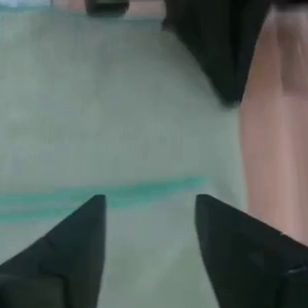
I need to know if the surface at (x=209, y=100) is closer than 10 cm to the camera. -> Nope.
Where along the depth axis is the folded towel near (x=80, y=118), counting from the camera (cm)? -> 22.4 cm.
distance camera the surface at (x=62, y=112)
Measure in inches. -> 8.9 in.
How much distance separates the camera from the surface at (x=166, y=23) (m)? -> 0.263 m.
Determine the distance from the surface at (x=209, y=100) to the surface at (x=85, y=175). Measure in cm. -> 10.5 cm.
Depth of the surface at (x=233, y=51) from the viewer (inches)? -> 8.8 in.
